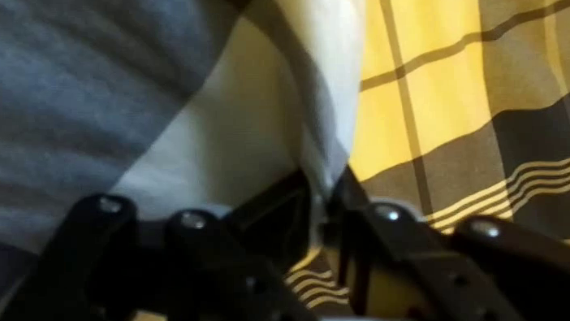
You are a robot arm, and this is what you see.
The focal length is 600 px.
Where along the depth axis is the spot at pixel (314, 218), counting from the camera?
13.0 cm
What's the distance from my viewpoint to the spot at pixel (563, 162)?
59.8 cm
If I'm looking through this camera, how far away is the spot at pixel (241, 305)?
9.6 cm
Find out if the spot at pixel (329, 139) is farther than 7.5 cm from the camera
Yep
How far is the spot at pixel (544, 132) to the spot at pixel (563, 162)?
4.3 cm
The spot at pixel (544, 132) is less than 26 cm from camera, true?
Nope
